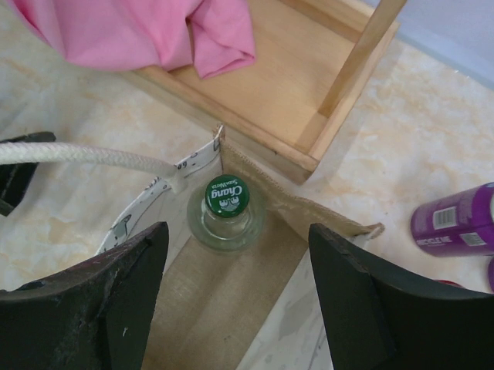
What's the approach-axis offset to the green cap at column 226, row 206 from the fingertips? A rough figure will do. 1 inch
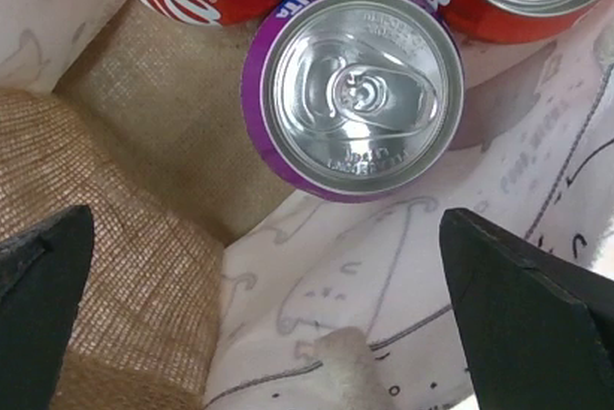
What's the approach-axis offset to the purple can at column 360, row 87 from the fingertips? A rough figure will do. 1 inch
